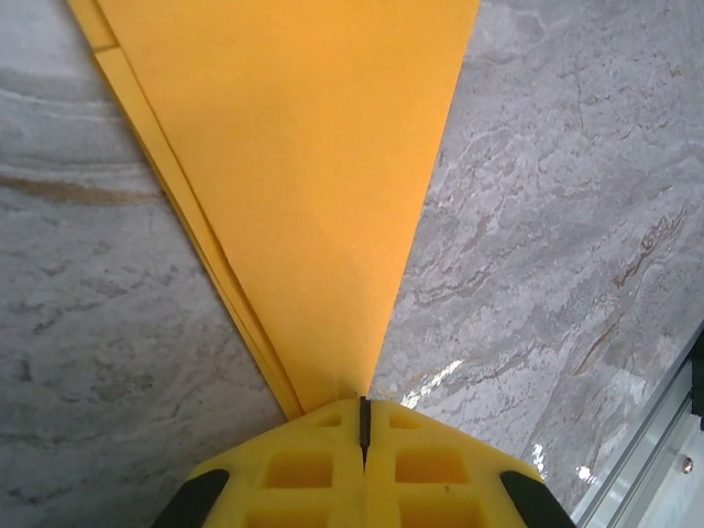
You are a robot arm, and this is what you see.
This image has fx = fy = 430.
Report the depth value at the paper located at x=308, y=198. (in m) 0.078 m
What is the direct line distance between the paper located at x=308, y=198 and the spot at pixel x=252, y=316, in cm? 2.3 cm
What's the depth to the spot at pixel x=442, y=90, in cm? 9.5 cm
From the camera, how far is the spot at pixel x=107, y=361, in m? 0.064 m
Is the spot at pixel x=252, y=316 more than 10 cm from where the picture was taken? No
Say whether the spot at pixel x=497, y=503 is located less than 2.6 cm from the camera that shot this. No
